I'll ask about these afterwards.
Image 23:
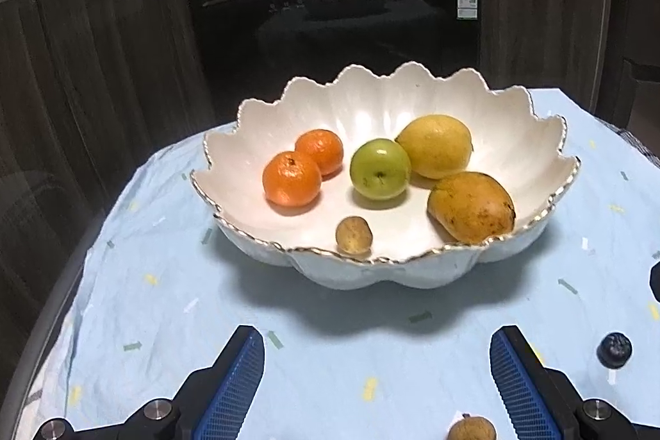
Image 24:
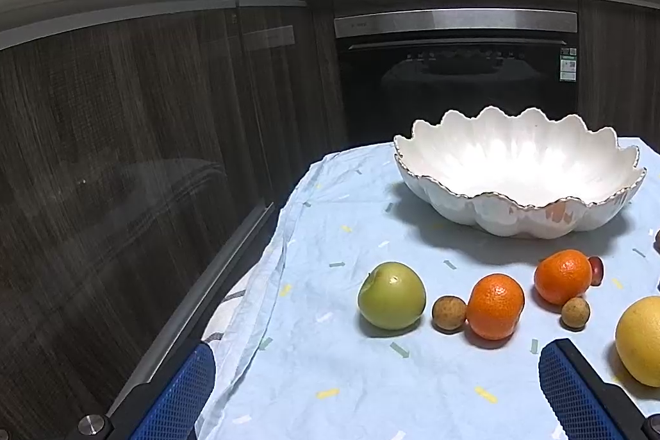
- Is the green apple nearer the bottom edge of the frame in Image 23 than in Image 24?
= no
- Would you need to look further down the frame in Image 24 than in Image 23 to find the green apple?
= yes
